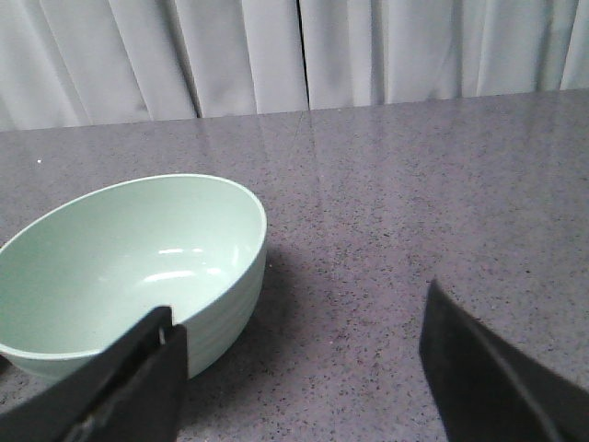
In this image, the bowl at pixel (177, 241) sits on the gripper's left.
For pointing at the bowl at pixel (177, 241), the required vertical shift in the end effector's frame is down.
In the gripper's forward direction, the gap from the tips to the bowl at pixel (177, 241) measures 0.279 m.
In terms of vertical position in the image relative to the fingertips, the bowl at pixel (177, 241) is further up.
